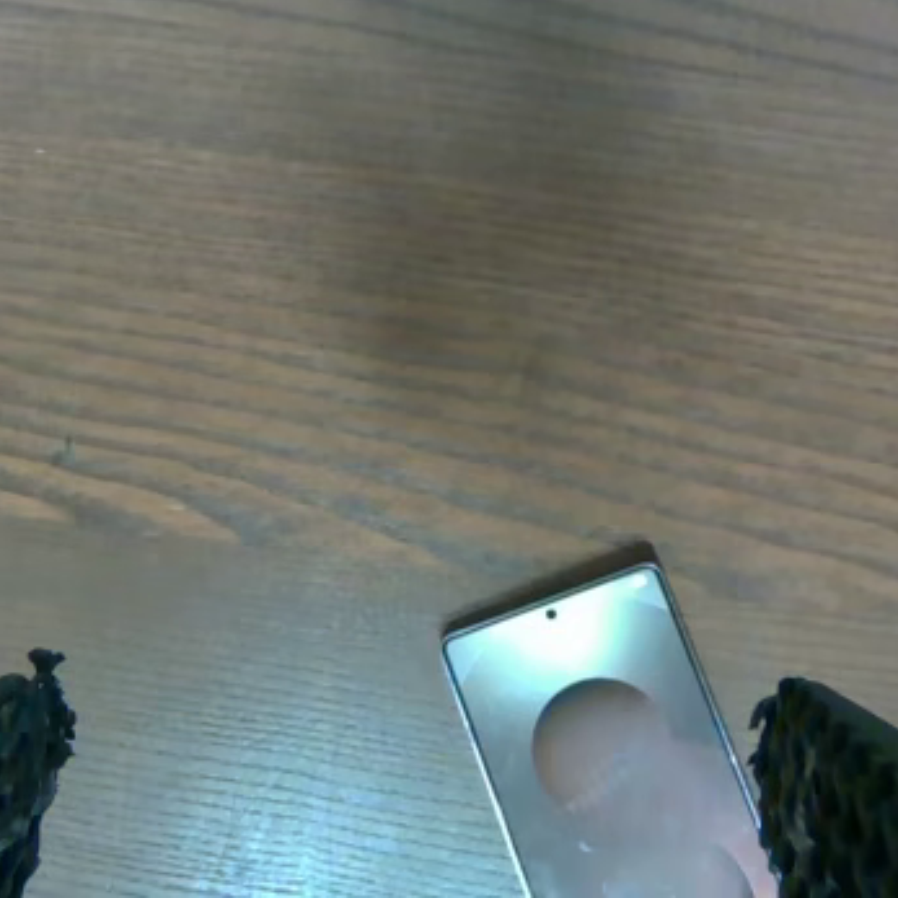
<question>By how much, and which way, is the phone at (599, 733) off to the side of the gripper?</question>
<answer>right 0.061 metres</answer>
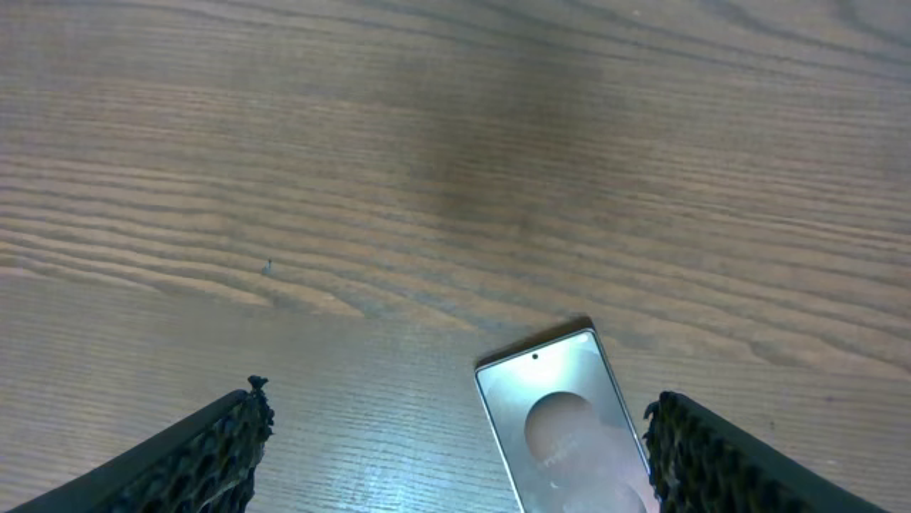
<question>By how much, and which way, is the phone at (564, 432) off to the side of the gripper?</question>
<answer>right 0.063 metres</answer>
